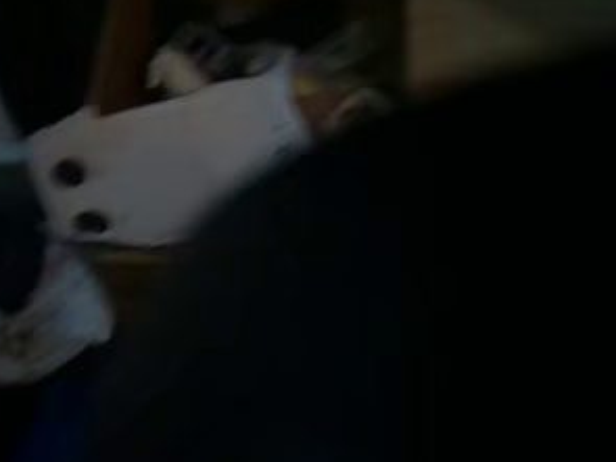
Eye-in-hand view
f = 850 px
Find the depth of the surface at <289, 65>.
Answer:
61.3 cm
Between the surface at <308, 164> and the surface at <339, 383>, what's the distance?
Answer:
4.5 cm
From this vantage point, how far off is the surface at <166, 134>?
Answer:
58.5 cm
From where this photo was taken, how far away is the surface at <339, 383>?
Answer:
12.3 cm
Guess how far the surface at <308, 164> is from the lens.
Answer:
15.2 cm
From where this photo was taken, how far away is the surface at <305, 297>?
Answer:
13.2 cm
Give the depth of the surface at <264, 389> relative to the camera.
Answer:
12.6 cm
